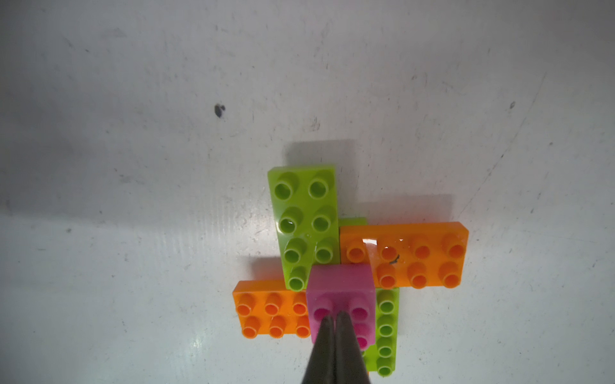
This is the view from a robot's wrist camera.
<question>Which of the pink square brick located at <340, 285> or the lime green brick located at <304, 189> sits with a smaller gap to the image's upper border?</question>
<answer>The lime green brick.</answer>
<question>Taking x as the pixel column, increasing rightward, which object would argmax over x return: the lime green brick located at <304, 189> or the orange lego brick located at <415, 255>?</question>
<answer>The orange lego brick.</answer>
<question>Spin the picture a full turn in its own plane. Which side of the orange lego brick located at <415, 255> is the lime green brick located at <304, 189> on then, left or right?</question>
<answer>Left.</answer>
